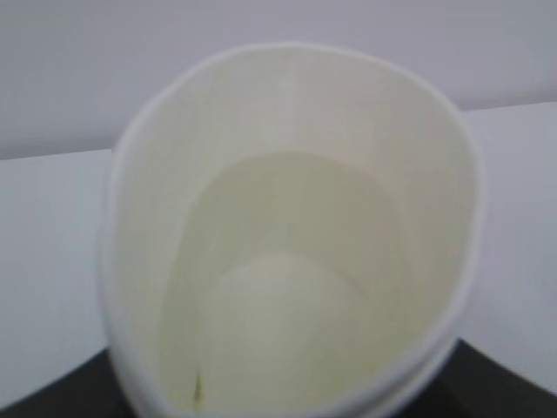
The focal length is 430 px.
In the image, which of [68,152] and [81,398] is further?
[68,152]

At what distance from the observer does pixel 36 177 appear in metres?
0.341

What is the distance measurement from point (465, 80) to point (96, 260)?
37.1 centimetres

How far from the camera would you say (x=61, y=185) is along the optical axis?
1.091 feet

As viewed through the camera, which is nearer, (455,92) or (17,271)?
(17,271)

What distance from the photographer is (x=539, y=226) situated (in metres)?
0.295

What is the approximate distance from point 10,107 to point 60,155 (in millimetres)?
54

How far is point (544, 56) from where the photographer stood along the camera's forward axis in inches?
16.69

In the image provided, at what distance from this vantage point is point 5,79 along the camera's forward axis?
0.339 m

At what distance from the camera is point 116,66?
34.9cm

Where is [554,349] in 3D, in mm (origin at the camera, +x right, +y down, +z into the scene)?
(144, 80, 224)

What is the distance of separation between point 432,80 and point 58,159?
0.348m

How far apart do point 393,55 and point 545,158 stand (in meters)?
0.155

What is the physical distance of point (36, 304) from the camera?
0.814 feet

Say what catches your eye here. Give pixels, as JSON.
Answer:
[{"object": "paper cup", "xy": [296, 236]}]

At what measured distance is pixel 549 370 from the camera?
21.5 centimetres

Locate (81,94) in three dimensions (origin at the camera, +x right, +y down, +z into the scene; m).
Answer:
(-0.164, -0.084, 0.359)

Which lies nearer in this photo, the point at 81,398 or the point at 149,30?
the point at 81,398
